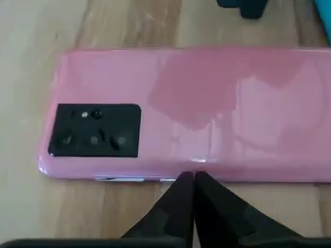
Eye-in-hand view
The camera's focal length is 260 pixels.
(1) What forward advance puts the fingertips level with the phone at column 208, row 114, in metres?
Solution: About 0.024 m, forward only.
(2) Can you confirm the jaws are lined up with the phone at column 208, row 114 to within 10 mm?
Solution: No
